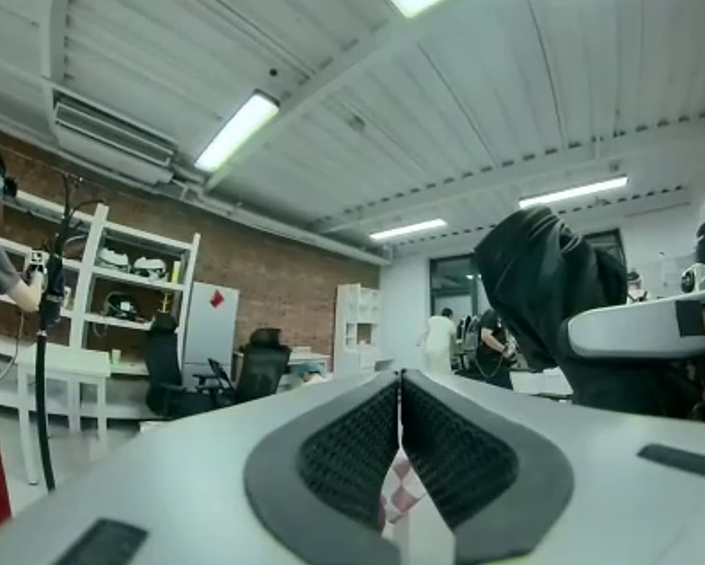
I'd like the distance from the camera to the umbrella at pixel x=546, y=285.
roughly 14 centimeters

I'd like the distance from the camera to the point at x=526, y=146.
roughly 213 centimeters

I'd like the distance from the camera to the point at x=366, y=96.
roughly 185 centimeters

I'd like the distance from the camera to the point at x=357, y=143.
roughly 246 centimeters

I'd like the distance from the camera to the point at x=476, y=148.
roughly 230 centimeters

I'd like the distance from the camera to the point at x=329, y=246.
roughly 472 centimeters

